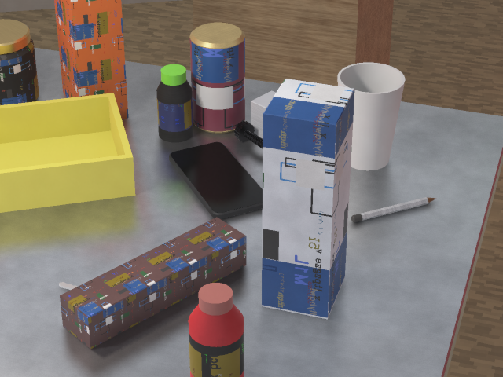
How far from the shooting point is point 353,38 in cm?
255.8

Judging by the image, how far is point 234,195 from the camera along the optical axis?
136.1 cm

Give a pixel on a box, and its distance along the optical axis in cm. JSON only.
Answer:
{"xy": [306, 195], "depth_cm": 111.9}

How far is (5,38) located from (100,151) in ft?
0.631

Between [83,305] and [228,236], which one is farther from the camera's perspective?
[228,236]

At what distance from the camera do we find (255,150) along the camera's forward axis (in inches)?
57.39

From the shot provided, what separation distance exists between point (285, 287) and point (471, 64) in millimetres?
2626

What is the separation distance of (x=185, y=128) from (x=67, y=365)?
0.420 metres

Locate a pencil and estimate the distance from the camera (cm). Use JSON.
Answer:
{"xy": [391, 209], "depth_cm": 134.1}

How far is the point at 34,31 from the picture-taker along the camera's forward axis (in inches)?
152.86

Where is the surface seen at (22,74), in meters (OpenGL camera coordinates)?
(-0.284, 0.142, -1.509)

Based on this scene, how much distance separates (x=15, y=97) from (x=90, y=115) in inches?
4.45

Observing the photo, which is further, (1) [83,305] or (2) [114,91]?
(2) [114,91]

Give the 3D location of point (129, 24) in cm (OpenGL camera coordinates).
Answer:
(-39.4, 52.9, -392.2)

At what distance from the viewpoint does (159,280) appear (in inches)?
46.43

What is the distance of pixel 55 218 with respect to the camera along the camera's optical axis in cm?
133.6

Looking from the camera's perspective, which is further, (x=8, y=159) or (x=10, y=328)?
(x=8, y=159)

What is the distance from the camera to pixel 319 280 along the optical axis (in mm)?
1167

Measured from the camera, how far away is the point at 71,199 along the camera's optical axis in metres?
1.358
